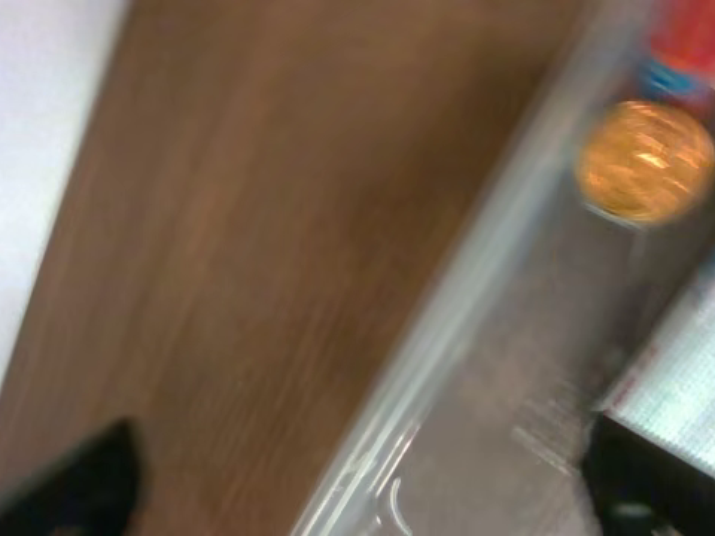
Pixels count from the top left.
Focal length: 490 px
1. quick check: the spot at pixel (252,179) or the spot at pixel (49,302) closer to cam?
the spot at pixel (252,179)
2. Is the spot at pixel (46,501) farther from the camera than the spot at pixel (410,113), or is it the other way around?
the spot at pixel (410,113)
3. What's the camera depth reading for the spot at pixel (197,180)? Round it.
roughly 13 inches
